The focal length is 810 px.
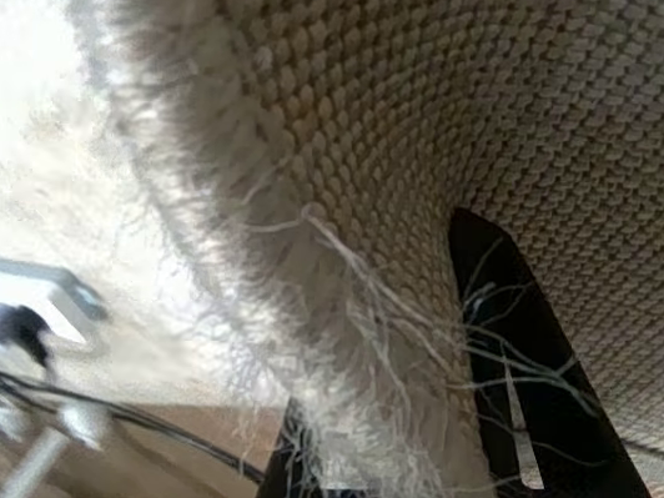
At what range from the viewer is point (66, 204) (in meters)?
0.56

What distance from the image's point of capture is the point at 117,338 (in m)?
0.72

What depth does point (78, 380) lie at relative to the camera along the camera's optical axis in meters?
0.87

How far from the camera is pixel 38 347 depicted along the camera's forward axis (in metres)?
0.69

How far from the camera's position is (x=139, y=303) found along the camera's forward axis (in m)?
0.64

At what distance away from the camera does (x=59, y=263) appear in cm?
64.5

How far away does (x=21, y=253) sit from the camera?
66.5 cm

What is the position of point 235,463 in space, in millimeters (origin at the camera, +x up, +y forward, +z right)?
(-241, 909, -109)

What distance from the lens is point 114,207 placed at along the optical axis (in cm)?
53.6

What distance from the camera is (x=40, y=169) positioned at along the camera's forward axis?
53.7cm
